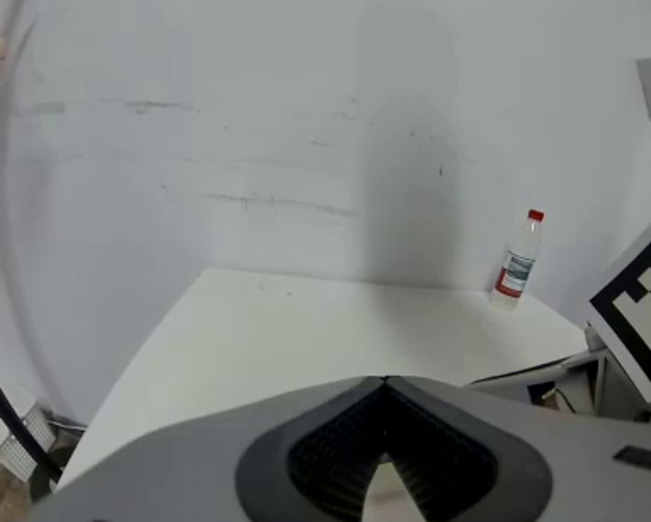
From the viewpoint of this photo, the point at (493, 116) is 43.4 cm away.
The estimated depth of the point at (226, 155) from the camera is 46.2 cm.
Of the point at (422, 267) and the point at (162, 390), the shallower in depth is the point at (162, 390).
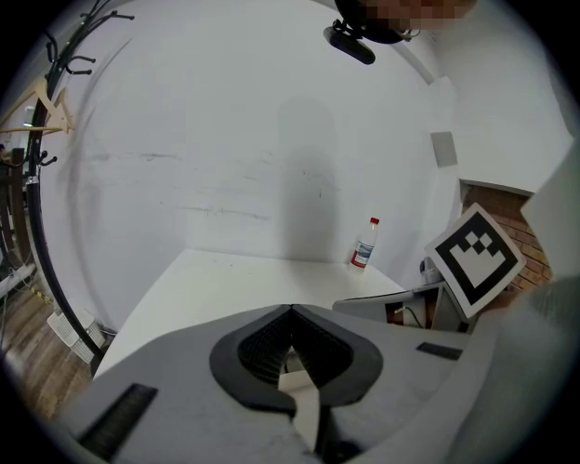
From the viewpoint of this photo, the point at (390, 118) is 48.2 cm away.
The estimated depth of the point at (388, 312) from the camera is 10.4 cm.
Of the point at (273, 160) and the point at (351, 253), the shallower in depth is the point at (273, 160).
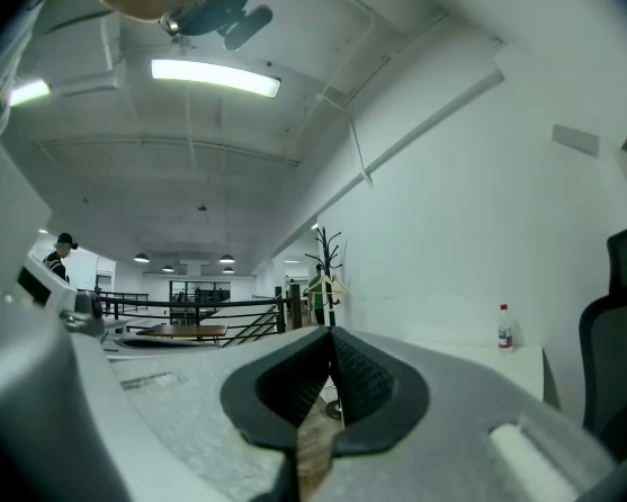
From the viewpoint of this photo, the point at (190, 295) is 547.4 cm away.
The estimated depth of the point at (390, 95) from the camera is 109.8 cm.
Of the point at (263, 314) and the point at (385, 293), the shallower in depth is the point at (385, 293).
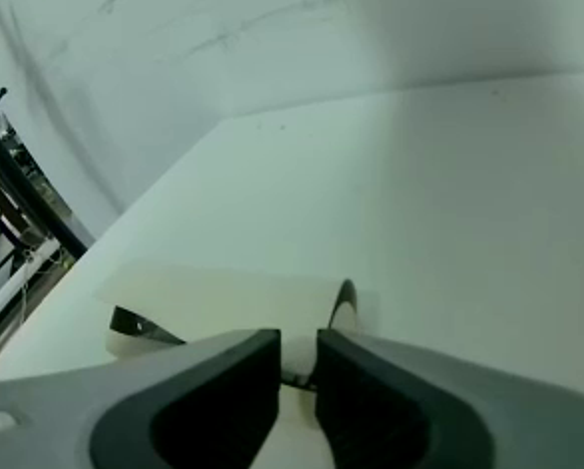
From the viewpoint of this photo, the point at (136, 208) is 38.7 cm away.
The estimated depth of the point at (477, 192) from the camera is 21.0 cm.
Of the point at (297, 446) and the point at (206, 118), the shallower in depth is the point at (297, 446).
